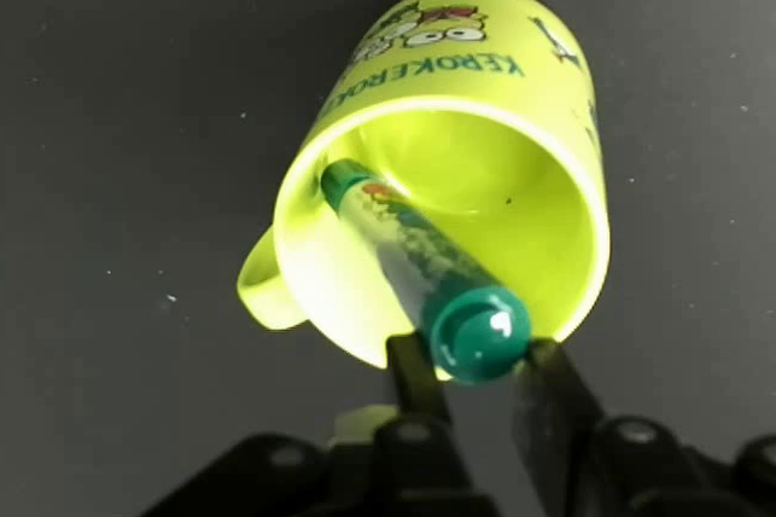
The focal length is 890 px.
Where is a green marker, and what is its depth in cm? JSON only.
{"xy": [467, 312], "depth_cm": 16.2}
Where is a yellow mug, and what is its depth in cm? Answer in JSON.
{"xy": [494, 146], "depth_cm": 29.2}
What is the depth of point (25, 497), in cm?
50.0
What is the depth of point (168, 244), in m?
0.371
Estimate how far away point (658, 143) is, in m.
0.299
